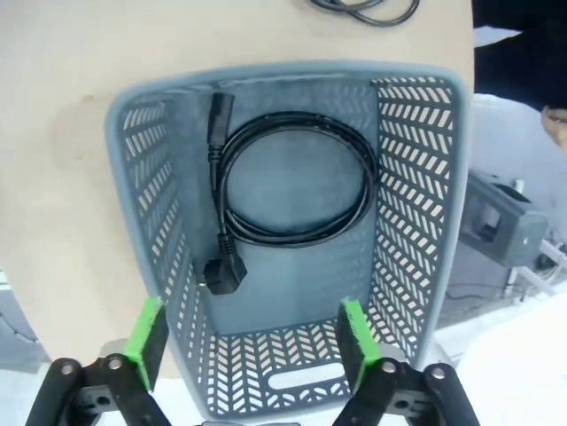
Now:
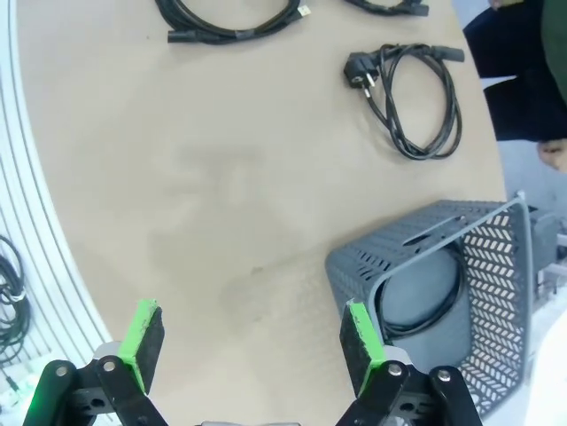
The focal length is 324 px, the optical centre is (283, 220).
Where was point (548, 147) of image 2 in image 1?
[556, 116]
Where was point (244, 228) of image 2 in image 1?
[86, 48]
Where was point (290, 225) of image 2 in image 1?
[133, 52]
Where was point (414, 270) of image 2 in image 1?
[292, 156]
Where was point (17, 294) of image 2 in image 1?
out of view
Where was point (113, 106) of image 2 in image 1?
out of view
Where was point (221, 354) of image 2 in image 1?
[42, 191]
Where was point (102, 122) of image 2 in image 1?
out of view
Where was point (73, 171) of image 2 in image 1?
out of view
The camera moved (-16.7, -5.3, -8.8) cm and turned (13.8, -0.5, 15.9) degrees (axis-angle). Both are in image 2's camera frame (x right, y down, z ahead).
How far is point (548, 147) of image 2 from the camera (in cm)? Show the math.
Same point in image 1: (556, 116)
Lens distortion: too large to triangulate
Depth ≈ 56.4 cm
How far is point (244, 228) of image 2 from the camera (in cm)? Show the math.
Same point in image 1: (86, 48)
Lens distortion: too large to triangulate
Depth ≈ 34.4 cm
